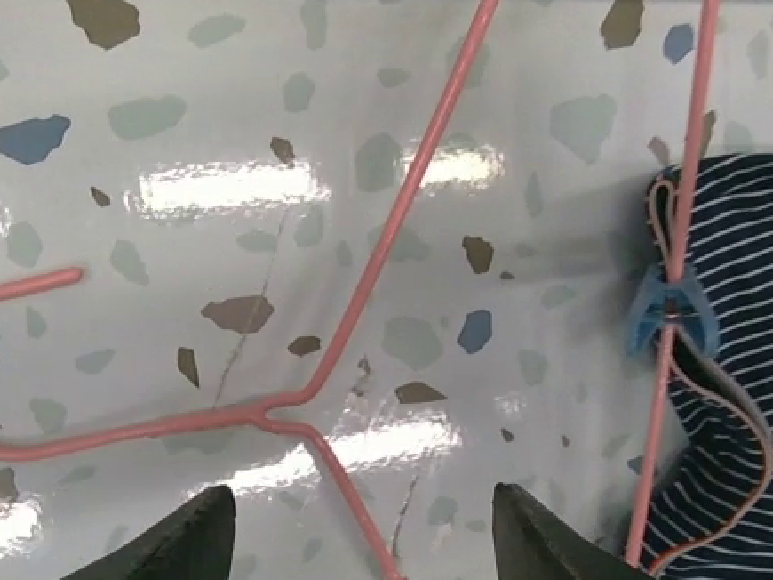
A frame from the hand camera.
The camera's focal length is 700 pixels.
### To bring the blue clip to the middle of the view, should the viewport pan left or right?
right

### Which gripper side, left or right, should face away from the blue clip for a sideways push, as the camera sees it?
left

